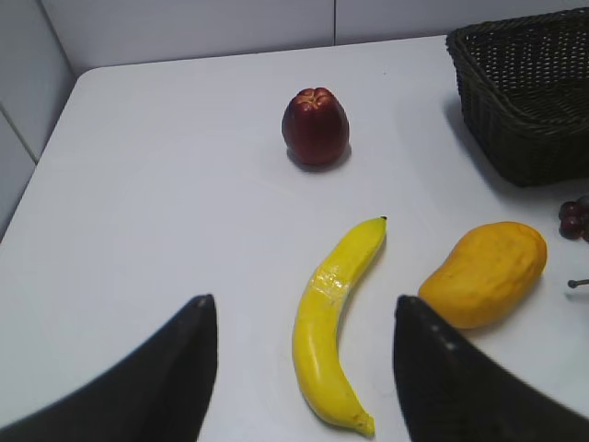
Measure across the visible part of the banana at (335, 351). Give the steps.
Real size: about 14.9 cm
Endpoints: (331, 424), (342, 238)
Size in the image = sqrt((342 - 331)^2 + (424 - 238)^2) = 186 px
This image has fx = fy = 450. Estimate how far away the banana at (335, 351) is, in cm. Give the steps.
Depth = focal length * real size / size in the image = 450 * 14.9 / 186 = 36.0 cm
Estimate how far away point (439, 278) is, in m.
0.35
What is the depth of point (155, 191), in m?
0.49
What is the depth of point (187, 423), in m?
0.09
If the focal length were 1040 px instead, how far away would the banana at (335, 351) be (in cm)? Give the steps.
Depth = focal length * real size / size in the image = 1040 * 14.9 / 186 = 83.3 cm
